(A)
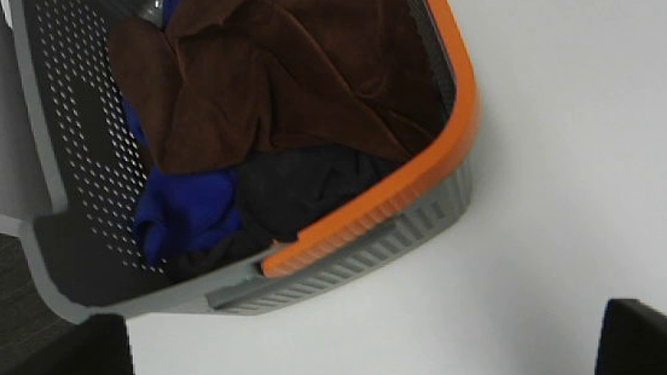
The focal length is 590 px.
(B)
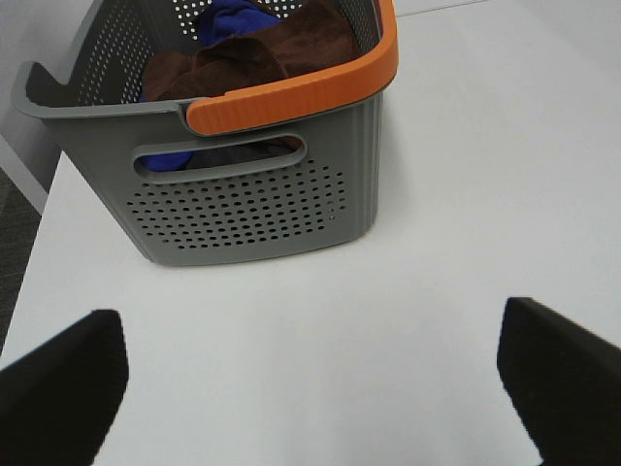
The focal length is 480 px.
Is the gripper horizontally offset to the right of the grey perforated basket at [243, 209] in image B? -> Yes
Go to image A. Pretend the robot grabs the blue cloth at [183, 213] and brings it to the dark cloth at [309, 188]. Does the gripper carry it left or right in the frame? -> right
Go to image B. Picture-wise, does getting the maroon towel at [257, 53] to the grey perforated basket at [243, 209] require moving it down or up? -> down
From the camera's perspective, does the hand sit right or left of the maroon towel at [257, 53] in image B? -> right
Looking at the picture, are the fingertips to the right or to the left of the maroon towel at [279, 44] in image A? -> right
